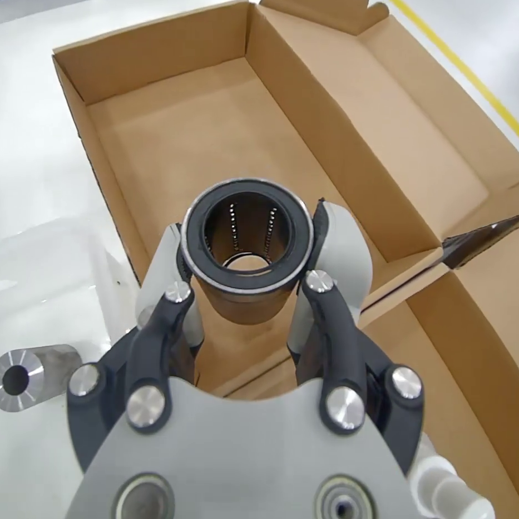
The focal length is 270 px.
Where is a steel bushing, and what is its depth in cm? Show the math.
Location: (20, 377)
Edges: (22, 348), (44, 400)
Apparent size = √((44 - 22)² + (400 - 348)²) = 56 px
True size ≈ 3.7 cm
Depth = focal length × true size / apparent size = 270 × 3.7 / 56 = 17.8 cm
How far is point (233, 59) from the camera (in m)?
0.332
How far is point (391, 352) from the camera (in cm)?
23.0
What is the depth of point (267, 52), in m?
0.293
